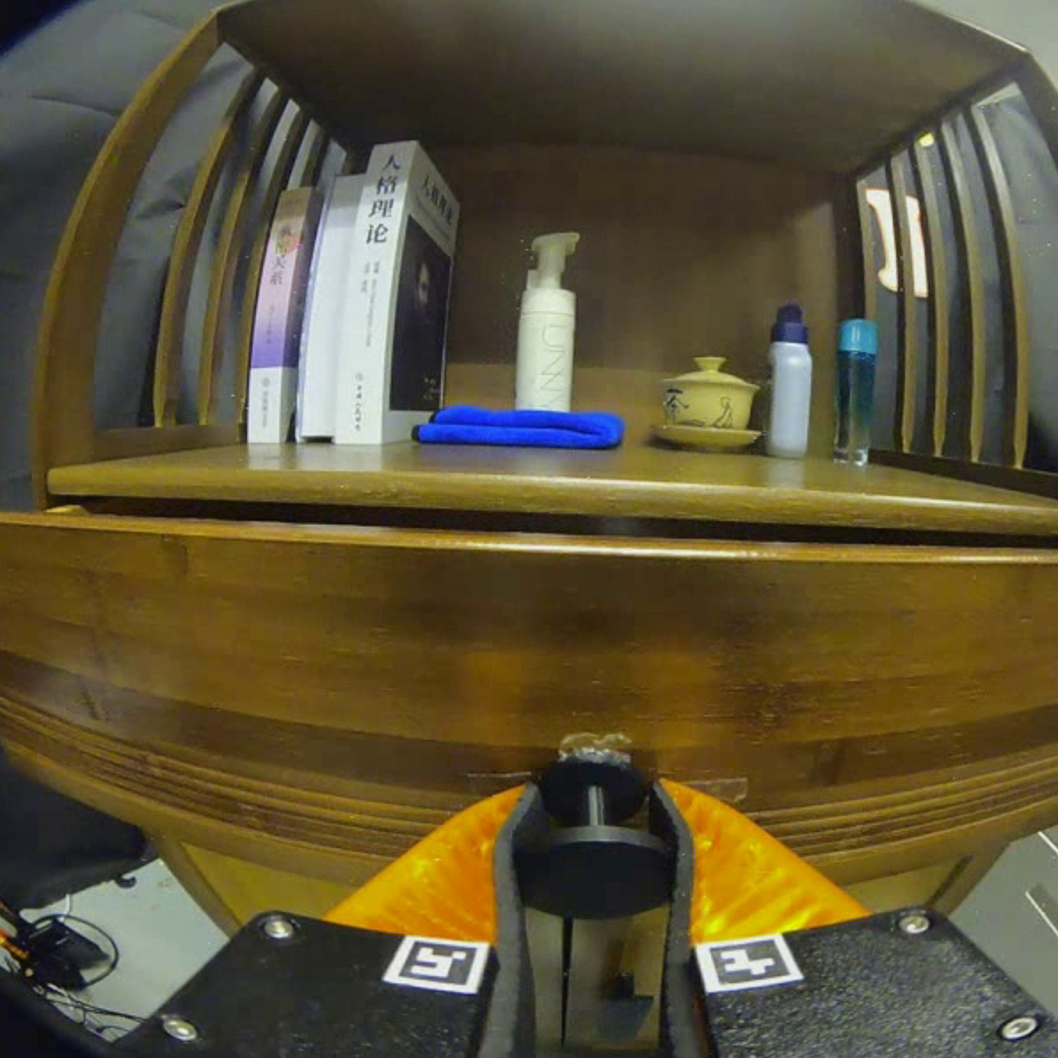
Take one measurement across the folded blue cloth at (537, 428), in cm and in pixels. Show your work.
Physical span ≈ 13.8 cm
Opposite edges: (424, 424), (623, 432)
Apparent span = √((623 - 424)² + (432 - 424)²) = 199 px
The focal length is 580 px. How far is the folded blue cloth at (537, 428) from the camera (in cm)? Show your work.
Distance from the camera = focal length × physical span / apparent span = 580 × 13.8 / 199 = 40.2 cm
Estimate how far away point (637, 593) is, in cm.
14.3
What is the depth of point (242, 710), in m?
0.152
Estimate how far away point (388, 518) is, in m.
0.196
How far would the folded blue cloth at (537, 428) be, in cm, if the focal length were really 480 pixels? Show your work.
Distance from the camera = focal length × physical span / apparent span = 480 × 13.8 / 199 = 33.3 cm
